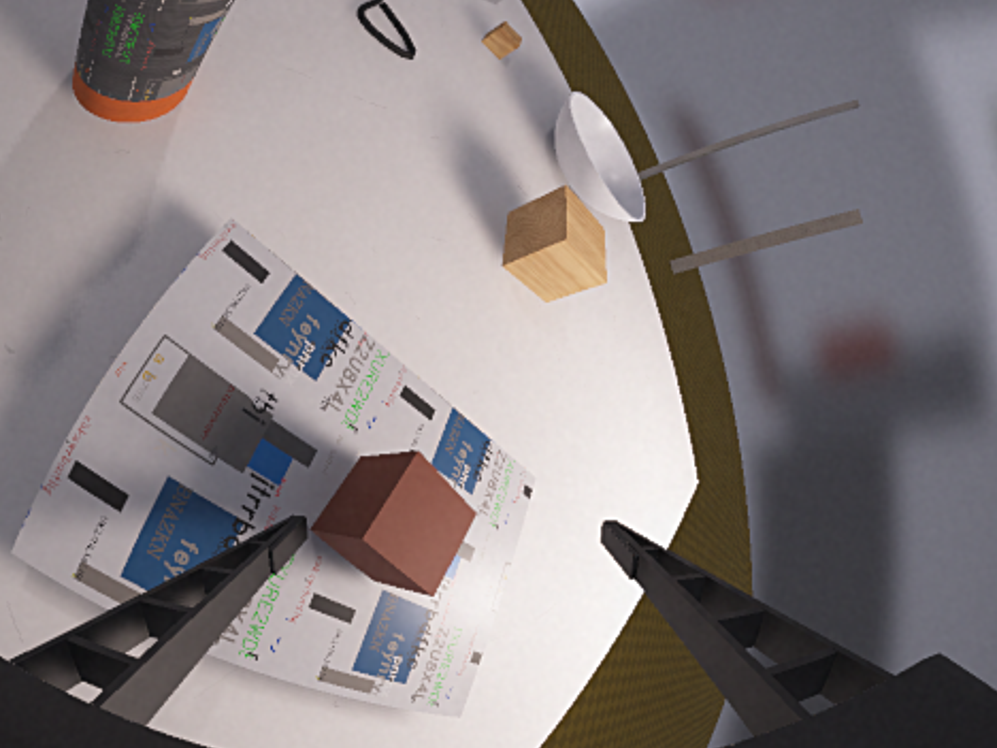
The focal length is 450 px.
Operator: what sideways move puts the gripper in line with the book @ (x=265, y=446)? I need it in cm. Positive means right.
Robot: -7.0
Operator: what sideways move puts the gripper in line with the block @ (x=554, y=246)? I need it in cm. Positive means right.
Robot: 6.6
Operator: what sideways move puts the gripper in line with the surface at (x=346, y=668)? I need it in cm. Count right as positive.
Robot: -4.5
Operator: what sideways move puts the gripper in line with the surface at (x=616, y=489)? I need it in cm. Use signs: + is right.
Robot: 14.7
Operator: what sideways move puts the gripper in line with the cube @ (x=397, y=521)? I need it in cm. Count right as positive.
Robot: -1.9
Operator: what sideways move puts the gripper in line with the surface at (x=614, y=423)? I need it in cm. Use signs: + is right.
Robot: 14.8
